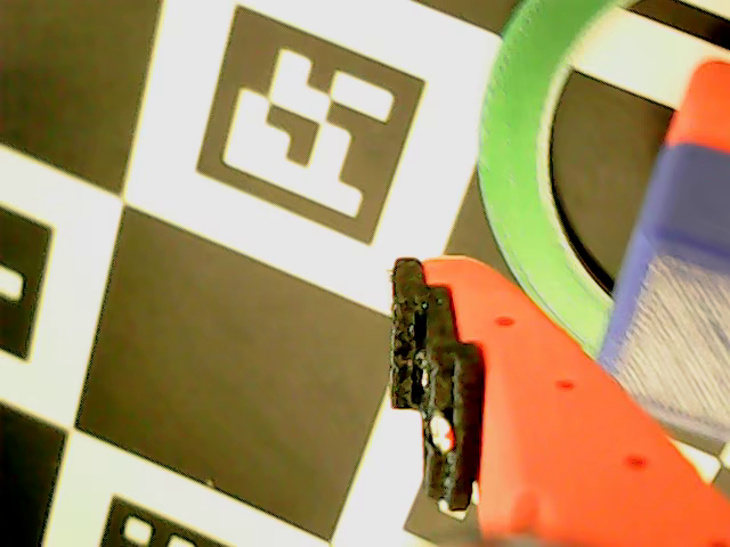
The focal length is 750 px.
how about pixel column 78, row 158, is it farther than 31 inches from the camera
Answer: Nope
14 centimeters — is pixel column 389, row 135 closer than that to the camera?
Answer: Nope
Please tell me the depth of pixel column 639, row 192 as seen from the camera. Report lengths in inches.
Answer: I'd say 11.8 inches.
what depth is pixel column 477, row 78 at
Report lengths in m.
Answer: Close to 0.289 meters.
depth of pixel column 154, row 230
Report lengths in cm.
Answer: Close to 33.9 centimeters.
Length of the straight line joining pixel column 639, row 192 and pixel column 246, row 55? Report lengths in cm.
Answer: About 17.0 centimeters.
